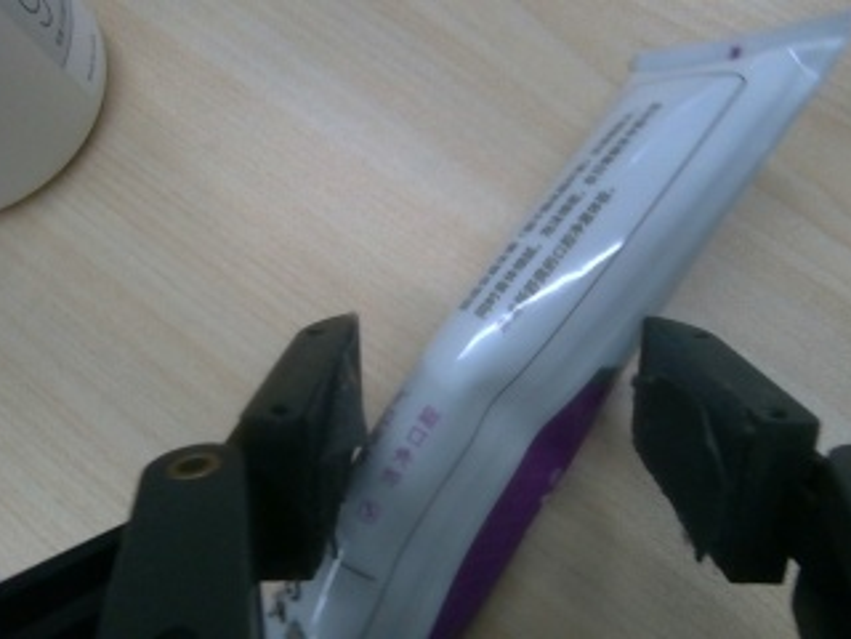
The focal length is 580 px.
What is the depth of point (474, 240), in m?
0.135
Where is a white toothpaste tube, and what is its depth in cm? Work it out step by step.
Pixel: (480, 432)
Edge pixels: (484, 276), (620, 365)
Size in pixels = sqrt((620 - 484)**2 + (365 - 276)**2) = 163 px
Actual size ~ 2.8 cm
Distance = focal length * actual size / size in pixels = 580 * 2.8 / 163 = 10.0 cm
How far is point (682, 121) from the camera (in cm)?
10.7
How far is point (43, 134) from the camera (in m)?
0.128
